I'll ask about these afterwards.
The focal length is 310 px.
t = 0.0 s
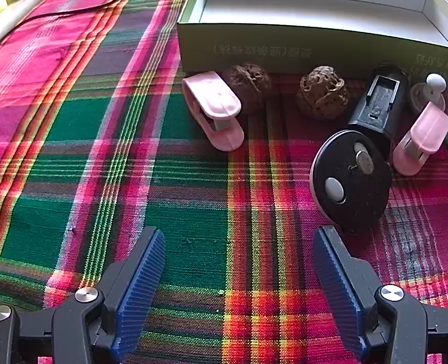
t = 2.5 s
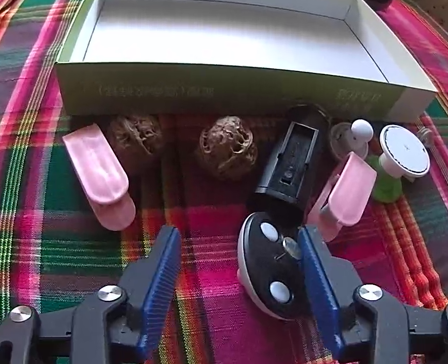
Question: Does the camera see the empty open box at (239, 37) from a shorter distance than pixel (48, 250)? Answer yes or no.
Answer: No

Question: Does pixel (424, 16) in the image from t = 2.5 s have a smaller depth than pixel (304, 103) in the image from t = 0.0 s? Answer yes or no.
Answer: No

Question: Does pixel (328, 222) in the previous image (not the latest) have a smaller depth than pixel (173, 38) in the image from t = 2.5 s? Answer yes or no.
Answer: Yes

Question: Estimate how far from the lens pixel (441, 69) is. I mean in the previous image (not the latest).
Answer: 16.5 cm

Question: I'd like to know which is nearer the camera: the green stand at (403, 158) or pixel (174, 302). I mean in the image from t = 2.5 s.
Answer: Pixel (174, 302)

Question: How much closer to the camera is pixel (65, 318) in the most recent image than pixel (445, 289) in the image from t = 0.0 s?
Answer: 3.3 cm

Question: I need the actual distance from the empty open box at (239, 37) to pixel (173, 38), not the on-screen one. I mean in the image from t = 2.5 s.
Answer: 5.1 cm

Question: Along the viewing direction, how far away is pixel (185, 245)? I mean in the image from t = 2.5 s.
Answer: 13.2 cm

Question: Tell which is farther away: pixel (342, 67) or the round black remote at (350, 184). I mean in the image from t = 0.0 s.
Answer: Pixel (342, 67)

